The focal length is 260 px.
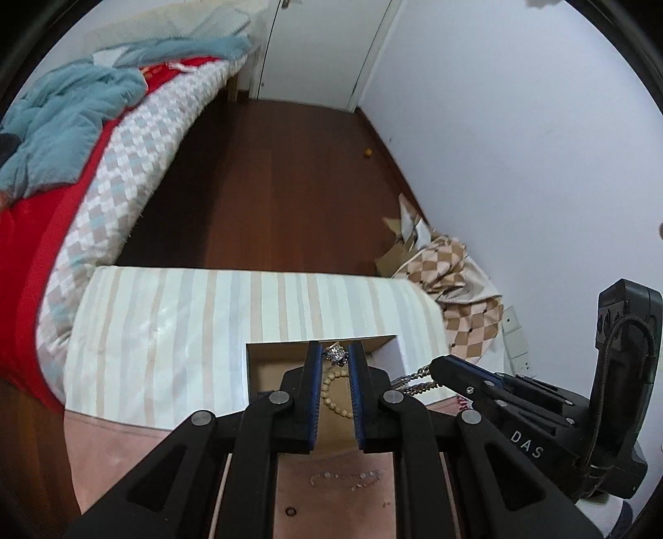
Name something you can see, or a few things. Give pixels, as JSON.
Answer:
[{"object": "open white box", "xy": [252, 372]}, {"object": "beaded bracelet", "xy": [332, 390]}, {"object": "small silver pendant", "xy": [335, 355]}, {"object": "silver chain", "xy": [410, 384]}]

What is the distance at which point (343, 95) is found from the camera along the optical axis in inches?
69.85

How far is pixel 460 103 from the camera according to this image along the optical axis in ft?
2.777

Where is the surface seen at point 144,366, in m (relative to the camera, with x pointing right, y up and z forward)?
(-0.238, -0.107, 0.242)

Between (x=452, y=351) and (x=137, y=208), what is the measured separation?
35.59 inches

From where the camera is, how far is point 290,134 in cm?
142.8

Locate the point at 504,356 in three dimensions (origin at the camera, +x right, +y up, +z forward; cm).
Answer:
(60.4, -26.7, 72.3)

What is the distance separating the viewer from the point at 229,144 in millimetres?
1213

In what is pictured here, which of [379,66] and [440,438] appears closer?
[440,438]

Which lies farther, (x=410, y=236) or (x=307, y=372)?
(x=410, y=236)

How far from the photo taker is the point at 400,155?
1385 millimetres

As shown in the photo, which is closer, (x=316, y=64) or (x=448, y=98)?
(x=448, y=98)

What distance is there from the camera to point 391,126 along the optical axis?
4.758 ft

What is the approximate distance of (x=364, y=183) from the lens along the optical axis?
133.8 centimetres

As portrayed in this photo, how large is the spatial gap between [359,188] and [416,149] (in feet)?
1.318

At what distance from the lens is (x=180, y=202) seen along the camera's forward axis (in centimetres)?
91.7

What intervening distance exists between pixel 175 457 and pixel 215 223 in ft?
3.297

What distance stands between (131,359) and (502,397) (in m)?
0.381
